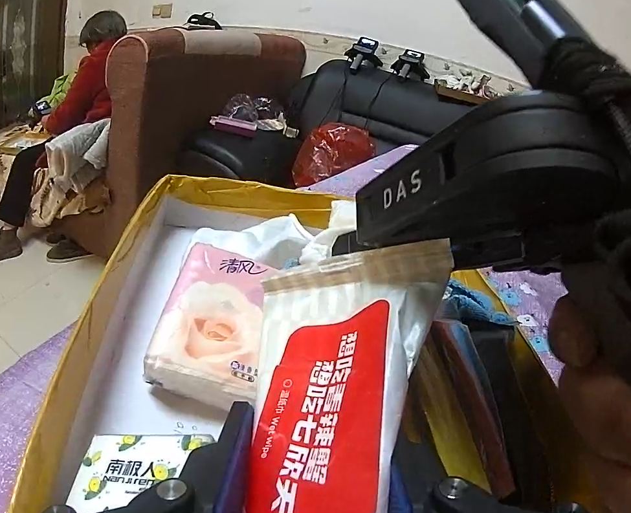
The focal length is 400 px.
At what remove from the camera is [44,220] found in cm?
148.1

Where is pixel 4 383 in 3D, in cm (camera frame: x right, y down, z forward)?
(-16.6, 6.1, 15.6)

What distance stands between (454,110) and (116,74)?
4.051 feet

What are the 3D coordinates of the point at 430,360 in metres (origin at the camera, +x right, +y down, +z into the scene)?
(0.044, 0.039, 0.145)

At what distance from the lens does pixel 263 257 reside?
0.234 metres

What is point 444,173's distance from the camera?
9.0 centimetres

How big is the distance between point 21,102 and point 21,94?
0.221 feet

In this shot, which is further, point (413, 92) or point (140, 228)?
point (413, 92)

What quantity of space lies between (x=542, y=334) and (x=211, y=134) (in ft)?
4.297

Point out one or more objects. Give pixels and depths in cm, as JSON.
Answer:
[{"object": "pink rose tissue pack", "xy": [213, 333], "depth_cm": 17.0}, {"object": "red-and-white wet wipes pack", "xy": [336, 430], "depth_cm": 9.3}, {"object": "green-flowered tissue pack", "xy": [129, 469], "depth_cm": 10.2}, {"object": "yellow-rimmed box", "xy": [70, 352], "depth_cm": 13.2}]

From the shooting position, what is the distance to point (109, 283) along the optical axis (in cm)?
17.9

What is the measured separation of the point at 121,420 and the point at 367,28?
195.0cm

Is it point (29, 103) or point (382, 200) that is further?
point (29, 103)

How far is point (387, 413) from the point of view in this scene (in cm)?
9.1

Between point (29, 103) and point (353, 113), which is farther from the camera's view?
point (29, 103)

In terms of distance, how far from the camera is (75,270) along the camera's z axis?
1.480 meters

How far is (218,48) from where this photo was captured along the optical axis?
1.266 m

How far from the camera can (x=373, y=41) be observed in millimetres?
1614
